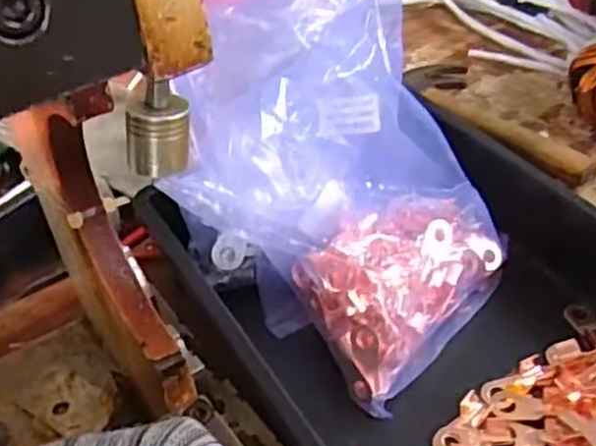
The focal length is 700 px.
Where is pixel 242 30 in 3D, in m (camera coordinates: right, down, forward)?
(-0.038, -0.131, 0.481)

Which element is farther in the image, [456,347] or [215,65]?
[456,347]

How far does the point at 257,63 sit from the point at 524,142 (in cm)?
23.8

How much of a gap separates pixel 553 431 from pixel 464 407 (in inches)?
1.92

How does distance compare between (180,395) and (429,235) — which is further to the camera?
(429,235)

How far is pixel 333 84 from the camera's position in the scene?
45.2 centimetres

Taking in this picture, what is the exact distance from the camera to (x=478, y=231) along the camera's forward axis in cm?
46.6

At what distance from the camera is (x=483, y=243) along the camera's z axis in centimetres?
47.2

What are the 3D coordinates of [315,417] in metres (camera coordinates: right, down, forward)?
(0.011, 0.119, 0.430)

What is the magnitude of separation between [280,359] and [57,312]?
174mm

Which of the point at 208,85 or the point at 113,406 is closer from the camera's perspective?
the point at 113,406

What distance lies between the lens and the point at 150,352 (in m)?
0.334

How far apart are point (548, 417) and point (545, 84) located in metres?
0.390

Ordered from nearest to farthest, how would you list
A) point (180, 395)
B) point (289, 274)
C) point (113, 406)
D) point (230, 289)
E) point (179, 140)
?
point (179, 140), point (180, 395), point (113, 406), point (289, 274), point (230, 289)

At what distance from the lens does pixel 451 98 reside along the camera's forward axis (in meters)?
0.659

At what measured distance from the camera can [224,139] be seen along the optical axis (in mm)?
449

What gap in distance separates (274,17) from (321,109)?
0.083 m

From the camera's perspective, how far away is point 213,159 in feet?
1.465

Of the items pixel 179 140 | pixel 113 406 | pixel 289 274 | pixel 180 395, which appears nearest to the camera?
pixel 179 140

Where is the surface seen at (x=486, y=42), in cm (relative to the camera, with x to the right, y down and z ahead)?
(20.2, -19.3, 76.0)

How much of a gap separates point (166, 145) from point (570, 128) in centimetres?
45.4

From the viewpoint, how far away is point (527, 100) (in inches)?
26.20

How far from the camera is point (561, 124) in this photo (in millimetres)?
633
